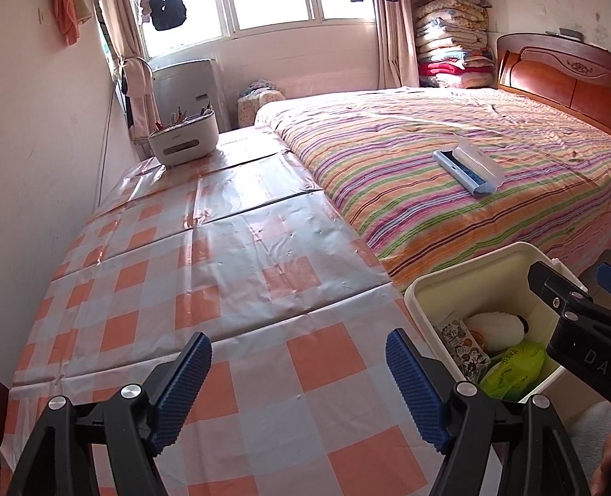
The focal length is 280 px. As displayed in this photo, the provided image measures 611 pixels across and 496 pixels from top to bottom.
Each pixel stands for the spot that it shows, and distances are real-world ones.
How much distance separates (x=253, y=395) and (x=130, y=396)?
16.8 centimetres

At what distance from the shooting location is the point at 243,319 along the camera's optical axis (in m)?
0.279

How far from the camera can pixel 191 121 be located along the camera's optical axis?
0.694 meters

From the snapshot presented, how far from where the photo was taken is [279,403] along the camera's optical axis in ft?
0.667

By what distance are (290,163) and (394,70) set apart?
2473 millimetres

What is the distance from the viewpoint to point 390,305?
10.54 inches

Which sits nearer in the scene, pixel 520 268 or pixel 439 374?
pixel 439 374

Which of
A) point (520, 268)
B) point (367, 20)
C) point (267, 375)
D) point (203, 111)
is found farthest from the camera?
point (367, 20)

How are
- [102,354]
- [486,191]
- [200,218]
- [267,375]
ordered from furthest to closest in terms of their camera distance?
[200,218]
[486,191]
[102,354]
[267,375]

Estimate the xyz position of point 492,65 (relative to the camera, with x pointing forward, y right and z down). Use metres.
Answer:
(1.734, 1.693, -1.673)

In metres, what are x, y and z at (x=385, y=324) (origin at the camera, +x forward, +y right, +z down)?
(0.251, 0.075, 0.071)

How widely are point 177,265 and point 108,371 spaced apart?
17.8 centimetres

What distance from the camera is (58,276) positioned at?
0.406 metres

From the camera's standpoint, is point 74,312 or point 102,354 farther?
point 74,312

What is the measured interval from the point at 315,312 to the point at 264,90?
2346mm

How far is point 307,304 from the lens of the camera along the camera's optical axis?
28.5cm

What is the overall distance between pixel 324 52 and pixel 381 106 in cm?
184.4

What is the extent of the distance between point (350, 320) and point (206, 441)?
0.561ft

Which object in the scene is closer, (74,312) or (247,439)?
(247,439)

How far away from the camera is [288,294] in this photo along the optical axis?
11.79 inches

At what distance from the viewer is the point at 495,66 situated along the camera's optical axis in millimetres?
1702

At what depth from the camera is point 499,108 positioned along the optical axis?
1027 millimetres

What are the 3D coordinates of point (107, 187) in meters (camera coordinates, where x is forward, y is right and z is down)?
(1.013, -0.875, -0.281)
